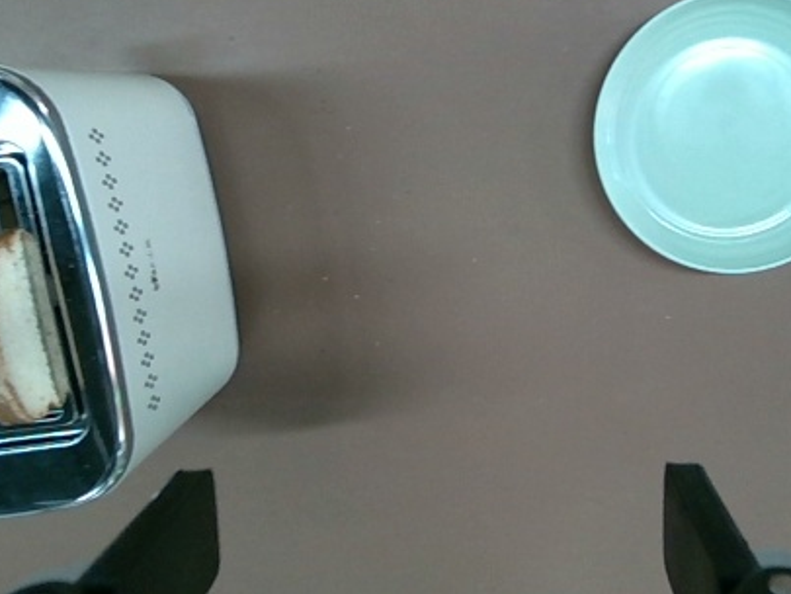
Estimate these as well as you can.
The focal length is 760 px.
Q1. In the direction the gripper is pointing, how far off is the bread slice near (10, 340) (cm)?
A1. About 21.1cm

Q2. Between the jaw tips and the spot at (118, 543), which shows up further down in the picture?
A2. The spot at (118, 543)

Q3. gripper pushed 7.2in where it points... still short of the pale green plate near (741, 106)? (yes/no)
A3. Yes

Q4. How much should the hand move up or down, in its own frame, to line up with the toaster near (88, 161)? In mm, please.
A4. 60mm up

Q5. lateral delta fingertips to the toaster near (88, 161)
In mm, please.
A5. 210mm to the left

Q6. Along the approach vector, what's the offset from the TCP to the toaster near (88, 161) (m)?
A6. About 0.252m

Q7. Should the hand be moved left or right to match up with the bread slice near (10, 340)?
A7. Left

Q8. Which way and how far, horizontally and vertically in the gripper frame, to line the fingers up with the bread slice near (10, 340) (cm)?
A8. 23.2cm to the left / 2.8cm down

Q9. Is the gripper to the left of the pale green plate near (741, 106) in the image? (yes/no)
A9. Yes

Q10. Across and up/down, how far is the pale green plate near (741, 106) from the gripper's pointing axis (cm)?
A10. 18.7cm to the right / 9.4cm up

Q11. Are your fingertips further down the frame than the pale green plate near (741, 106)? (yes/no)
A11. Yes

